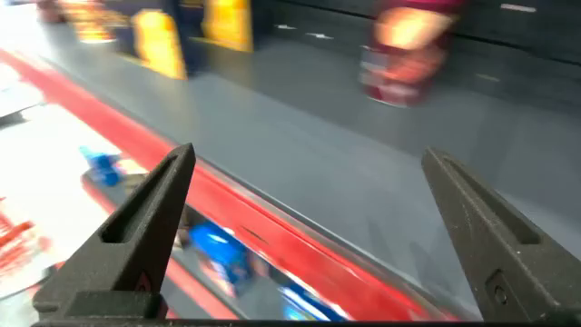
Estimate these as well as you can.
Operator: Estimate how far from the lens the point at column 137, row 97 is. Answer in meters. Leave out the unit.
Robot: 0.404
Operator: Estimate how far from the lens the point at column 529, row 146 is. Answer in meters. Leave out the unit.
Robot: 0.330
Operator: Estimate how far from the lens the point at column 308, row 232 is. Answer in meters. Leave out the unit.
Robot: 0.258
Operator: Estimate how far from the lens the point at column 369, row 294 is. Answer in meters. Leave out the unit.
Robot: 0.234
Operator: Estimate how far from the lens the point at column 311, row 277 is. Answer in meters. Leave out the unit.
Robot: 0.265
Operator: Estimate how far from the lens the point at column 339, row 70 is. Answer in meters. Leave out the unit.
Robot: 0.450
